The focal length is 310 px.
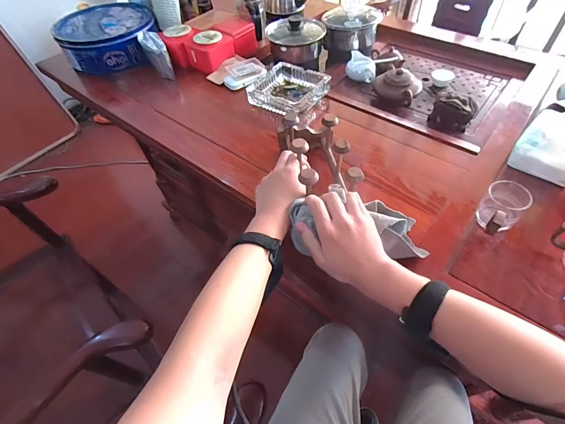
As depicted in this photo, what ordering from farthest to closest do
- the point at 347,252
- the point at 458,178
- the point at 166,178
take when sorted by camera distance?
the point at 166,178
the point at 458,178
the point at 347,252

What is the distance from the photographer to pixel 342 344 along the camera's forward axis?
65.6 centimetres

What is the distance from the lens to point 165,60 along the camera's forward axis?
0.769 metres

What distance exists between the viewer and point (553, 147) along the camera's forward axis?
1.703ft

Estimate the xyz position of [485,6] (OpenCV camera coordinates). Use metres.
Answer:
(0.827, -0.832, 1.236)

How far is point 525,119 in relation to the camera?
624 mm

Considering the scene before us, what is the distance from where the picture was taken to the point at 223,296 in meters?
0.303

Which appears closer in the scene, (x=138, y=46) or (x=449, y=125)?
(x=449, y=125)

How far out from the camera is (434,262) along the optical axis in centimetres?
45.7

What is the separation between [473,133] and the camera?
2.150 ft

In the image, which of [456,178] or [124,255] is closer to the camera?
[456,178]

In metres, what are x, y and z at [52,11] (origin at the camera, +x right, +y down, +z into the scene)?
(-1.032, -0.899, 1.488)

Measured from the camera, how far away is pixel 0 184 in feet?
4.279

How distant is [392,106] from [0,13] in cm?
161.2

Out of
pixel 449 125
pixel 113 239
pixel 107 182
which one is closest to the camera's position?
pixel 449 125

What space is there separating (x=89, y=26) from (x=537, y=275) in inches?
43.75

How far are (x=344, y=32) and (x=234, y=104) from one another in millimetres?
377

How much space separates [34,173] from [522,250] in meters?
1.820

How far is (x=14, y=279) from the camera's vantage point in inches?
35.08

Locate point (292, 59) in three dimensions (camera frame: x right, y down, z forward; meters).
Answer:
(0.030, -0.403, 0.832)

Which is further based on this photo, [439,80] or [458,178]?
[439,80]

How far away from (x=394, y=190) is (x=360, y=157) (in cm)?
9.5

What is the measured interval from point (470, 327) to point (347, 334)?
418mm
